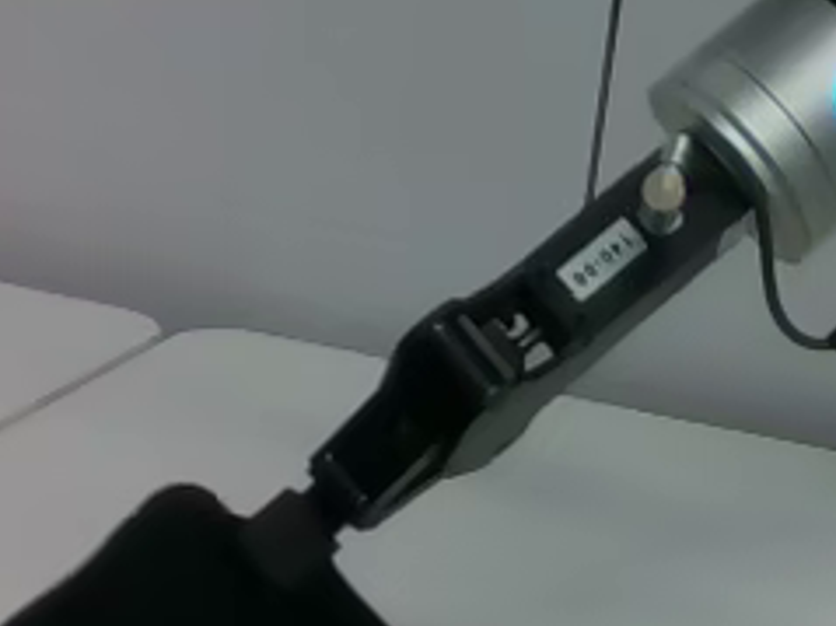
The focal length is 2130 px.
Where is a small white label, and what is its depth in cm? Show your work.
Location: (617, 246)
Edges: (566, 290), (636, 232)
Span in pixels = √((636 − 566)² + (290 − 232)²) = 91 px
Actual span ≈ 2.2 cm
Distance = focal length × actual span / span in pixels = 2130 × 2.2 / 91 = 51.5 cm
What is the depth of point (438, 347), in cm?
51.2
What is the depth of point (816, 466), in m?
0.848
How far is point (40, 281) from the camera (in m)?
0.935
